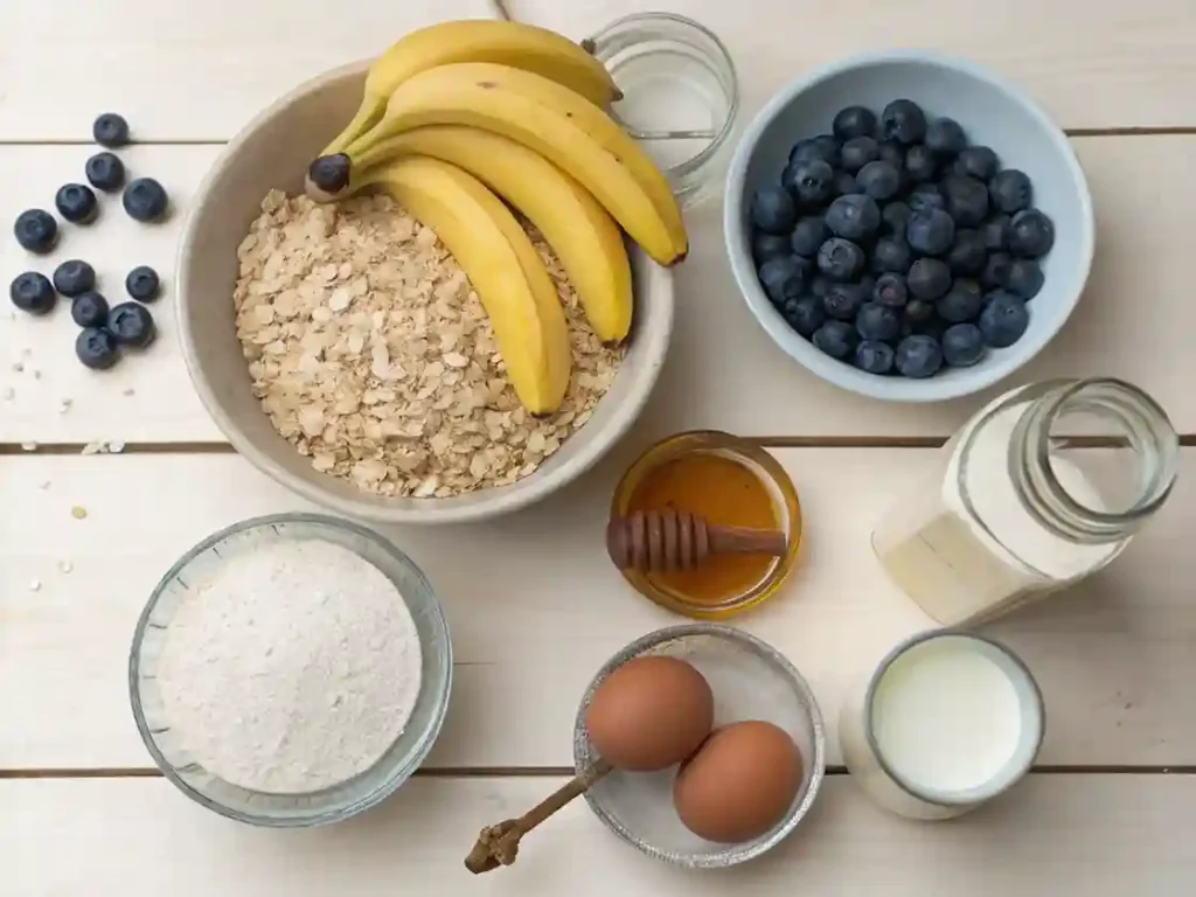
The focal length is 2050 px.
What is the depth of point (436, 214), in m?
0.913
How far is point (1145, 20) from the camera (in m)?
0.981
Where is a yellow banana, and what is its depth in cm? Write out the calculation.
Location: (547, 137)
Opposite edges: (410, 80), (679, 208)
Apparent size = sqrt((679 - 410)^2 + (208 - 80)^2) = 298 px
Physical size ≈ 12.9 cm
Distance from the camera = focal length * physical size / apparent size = 2050 * 12.9 / 298 = 88.7 cm
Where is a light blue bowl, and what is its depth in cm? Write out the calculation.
Location: (982, 126)
Opposite edges: (749, 126), (1090, 265)
Apparent size = sqrt((1090 - 749)^2 + (265 - 126)^2) = 368 px
Physical size ≈ 16.7 cm
Distance from the camera = focal length * physical size / apparent size = 2050 * 16.7 / 368 = 93.0 cm
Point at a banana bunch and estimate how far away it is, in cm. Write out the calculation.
Location: (519, 157)
Opposite edges: (401, 42), (627, 333)
Apparent size = sqrt((627 - 401)^2 + (333 - 42)^2) = 368 px
Physical size ≈ 16.2 cm
Distance from the camera = focal length * physical size / apparent size = 2050 * 16.2 / 368 = 90.2 cm
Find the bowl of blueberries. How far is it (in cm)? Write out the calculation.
Location: (906, 227)
Opposite edges: (731, 165), (1086, 280)
Apparent size = sqrt((1086 - 731)^2 + (280 - 165)^2) = 373 px
Physical size ≈ 16.8 cm
Distance from the camera = focal length * physical size / apparent size = 2050 * 16.8 / 373 = 92.3 cm
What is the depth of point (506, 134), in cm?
90.4
